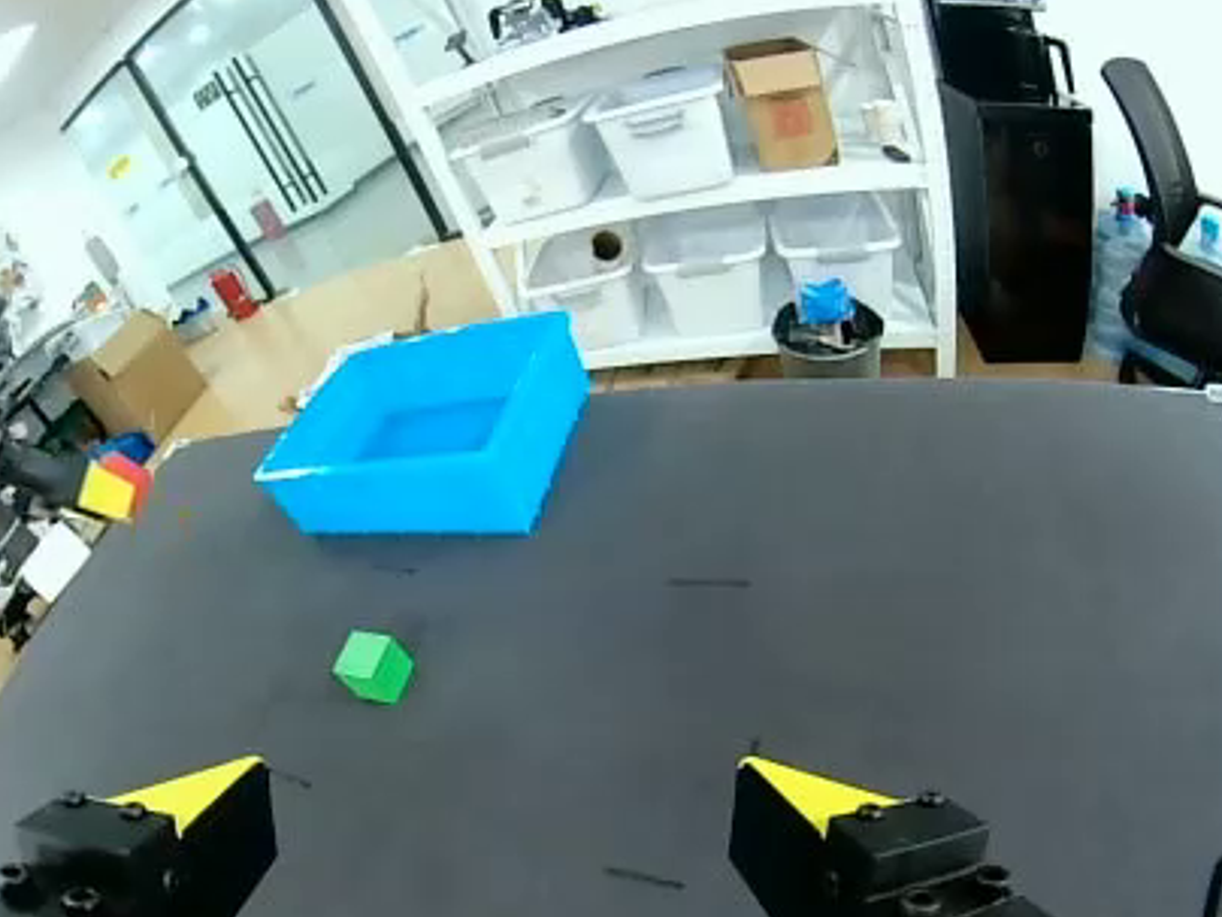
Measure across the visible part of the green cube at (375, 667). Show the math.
Actual size ≈ 4.5 cm
Edge pixels: (339, 649), (407, 683)
Size in pixels = sqrt((407 - 339)^2 + (683 - 649)^2) = 76 px
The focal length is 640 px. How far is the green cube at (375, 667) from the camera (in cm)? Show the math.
Distance = focal length * actual size / size in pixels = 640 * 4.5 / 76 = 37.9 cm
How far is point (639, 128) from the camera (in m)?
1.093
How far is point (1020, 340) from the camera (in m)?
1.226
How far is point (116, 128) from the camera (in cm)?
302.4
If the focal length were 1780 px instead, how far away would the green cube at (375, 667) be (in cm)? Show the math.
Distance = focal length * actual size / size in pixels = 1780 * 4.5 / 76 = 105.4 cm
